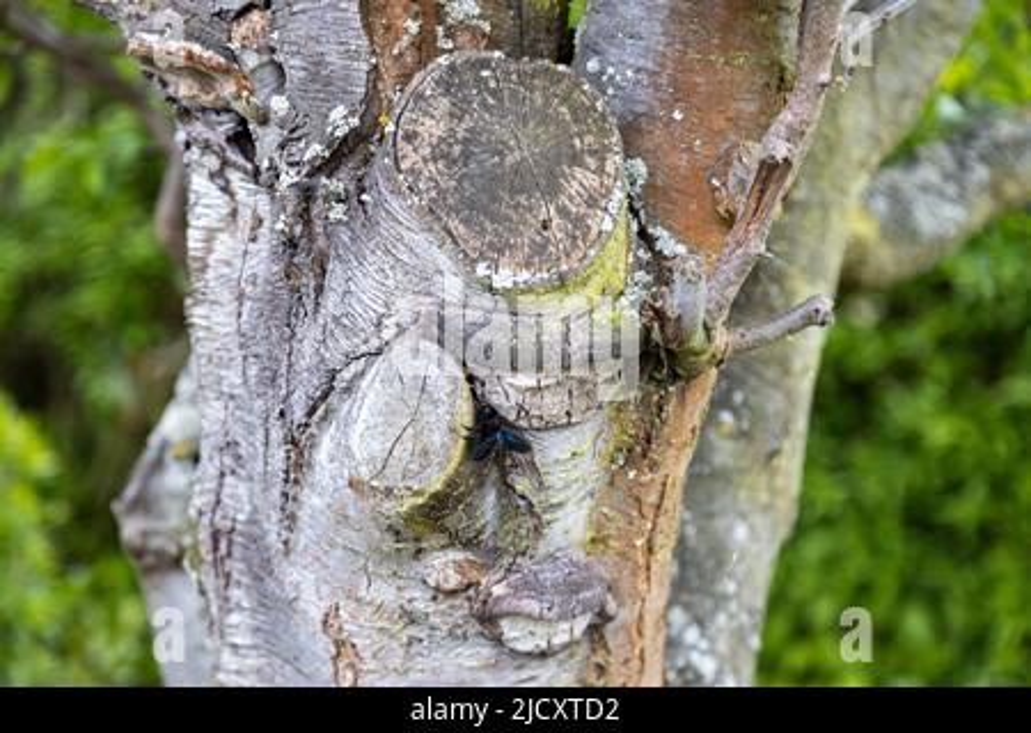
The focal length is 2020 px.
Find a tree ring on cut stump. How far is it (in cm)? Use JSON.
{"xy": [512, 168], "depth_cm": 79.5}
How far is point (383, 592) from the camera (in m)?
0.88
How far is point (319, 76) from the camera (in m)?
0.84
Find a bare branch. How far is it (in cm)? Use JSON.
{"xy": [782, 326], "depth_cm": 85.4}
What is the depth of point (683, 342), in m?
0.81
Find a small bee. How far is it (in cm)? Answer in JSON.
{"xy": [493, 436], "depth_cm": 82.2}
